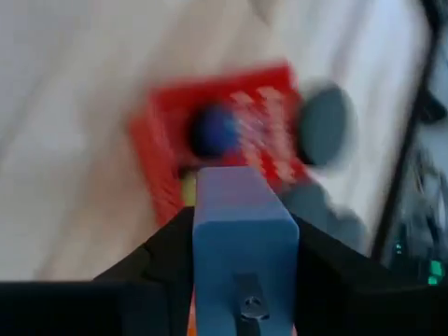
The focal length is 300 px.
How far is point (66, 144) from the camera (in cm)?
17.2
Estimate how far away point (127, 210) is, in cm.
19.7
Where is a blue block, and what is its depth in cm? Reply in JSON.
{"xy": [245, 229], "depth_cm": 7.7}
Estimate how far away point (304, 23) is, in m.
0.303
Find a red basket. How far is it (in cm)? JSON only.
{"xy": [258, 92], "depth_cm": 18.9}
